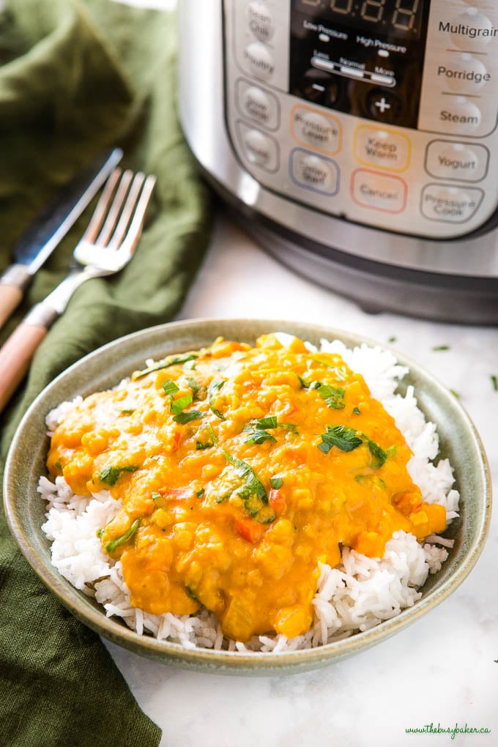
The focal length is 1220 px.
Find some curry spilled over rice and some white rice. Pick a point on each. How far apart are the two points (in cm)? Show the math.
Curry spilled over rice: pixel (242, 481), depth ≈ 54.3 cm
White rice: pixel (337, 586), depth ≈ 53.5 cm
Offset in the image plane ≈ 6.2 cm
Depth offset = 54.3 - 53.5 = 0.8 cm
Total distance = √(offset in the image plane² + depth offset²) = √(6.2² + 0.8²) = 6.3 cm
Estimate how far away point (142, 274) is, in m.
0.733
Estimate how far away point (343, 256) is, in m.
0.694
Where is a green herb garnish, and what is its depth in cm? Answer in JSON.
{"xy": [165, 364], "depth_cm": 61.5}
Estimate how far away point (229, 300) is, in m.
0.738
